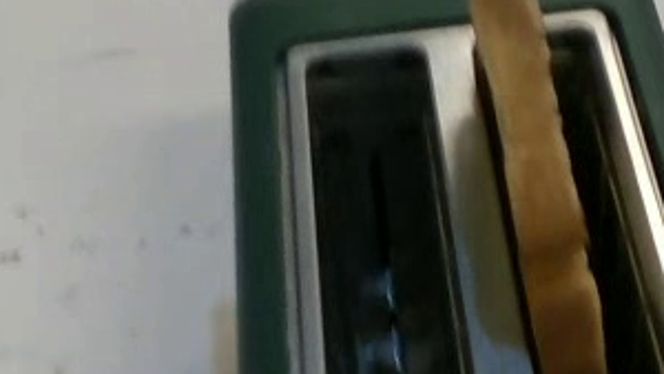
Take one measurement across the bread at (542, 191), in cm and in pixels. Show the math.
Real size ≈ 1.5 cm
Opposite edges: (507, 198), (574, 186)
Size in the image = √((574 − 507)² + (198 − 186)²) = 68 px
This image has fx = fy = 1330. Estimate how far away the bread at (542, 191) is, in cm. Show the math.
Distance = focal length × real size ÷ size in the image = 1330 × 1.5 ÷ 68 = 29.3 cm
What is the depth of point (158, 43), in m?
0.64
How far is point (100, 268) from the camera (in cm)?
55.0
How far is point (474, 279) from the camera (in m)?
0.33
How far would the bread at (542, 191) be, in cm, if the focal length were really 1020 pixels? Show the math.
Distance = focal length × real size ÷ size in the image = 1020 × 1.5 ÷ 68 = 22.5 cm
